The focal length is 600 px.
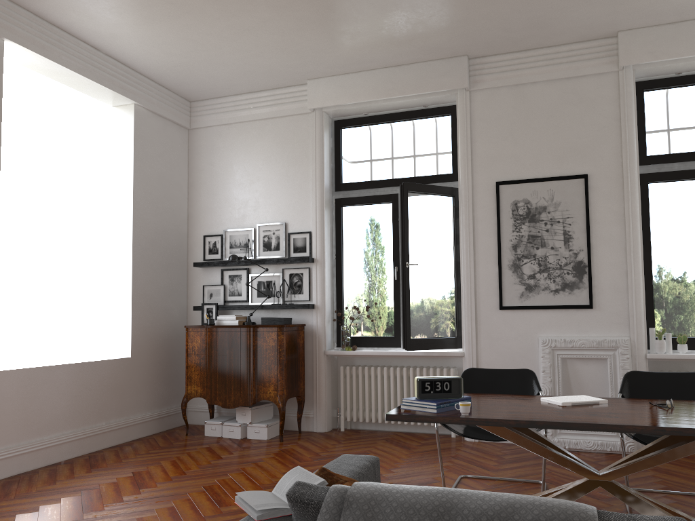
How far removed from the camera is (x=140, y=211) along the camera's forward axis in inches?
262

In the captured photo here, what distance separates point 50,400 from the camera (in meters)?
5.41

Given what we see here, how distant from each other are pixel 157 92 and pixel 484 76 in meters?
3.68

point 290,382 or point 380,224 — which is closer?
point 290,382

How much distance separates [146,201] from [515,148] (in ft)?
13.3

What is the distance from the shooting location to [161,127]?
7056mm

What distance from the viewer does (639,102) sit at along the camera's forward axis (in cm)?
606

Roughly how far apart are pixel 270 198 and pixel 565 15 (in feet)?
11.9

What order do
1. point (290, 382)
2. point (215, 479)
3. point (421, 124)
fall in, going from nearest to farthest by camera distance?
point (215, 479) → point (290, 382) → point (421, 124)

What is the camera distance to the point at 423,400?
3.43 m

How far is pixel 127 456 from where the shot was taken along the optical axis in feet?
18.6

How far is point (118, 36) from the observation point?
5.77 metres

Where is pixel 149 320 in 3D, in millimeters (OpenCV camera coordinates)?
(-2216, 526, 6739)

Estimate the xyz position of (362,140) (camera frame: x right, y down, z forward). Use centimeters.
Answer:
(18, -156, 707)

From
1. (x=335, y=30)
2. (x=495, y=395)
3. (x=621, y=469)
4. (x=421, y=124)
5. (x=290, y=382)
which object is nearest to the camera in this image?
(x=621, y=469)

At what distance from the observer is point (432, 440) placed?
6.20 metres

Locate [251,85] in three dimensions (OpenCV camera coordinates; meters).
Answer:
(-1.13, -2.20, 7.05)

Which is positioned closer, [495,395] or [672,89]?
[495,395]

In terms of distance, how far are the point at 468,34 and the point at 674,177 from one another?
8.06 ft

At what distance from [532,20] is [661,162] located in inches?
75.4

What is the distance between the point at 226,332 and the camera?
641cm

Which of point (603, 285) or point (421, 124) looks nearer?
point (603, 285)

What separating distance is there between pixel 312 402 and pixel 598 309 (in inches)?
125
